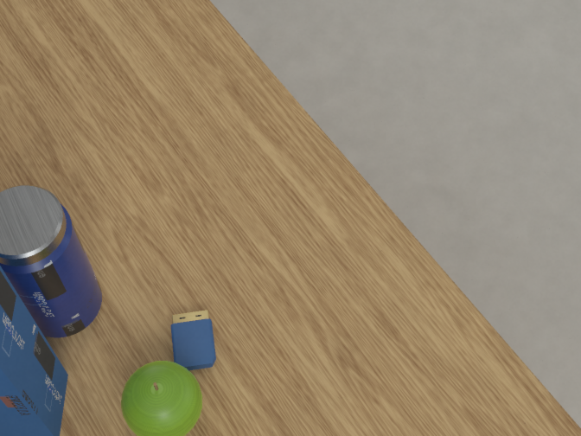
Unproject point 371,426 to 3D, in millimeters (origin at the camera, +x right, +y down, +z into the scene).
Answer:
(64, 164, 711)

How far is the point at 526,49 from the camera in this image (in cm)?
194.7

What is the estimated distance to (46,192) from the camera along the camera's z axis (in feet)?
2.152

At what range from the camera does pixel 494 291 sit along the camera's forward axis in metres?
1.656

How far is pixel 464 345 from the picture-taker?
2.445 ft

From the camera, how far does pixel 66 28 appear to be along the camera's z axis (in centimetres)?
92.8

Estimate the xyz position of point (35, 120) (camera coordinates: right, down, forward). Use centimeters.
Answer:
(-24.7, -9.5, 86.7)

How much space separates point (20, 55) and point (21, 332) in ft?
1.301

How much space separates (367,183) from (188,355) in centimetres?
23.1

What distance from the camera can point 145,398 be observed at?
666 millimetres

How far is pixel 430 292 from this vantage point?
770 mm

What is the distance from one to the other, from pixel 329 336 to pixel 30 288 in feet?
0.808

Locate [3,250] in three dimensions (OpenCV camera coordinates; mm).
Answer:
(-203, 23, 632)

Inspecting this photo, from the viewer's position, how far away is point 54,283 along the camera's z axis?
2.198 ft

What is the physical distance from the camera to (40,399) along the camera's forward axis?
0.655 metres
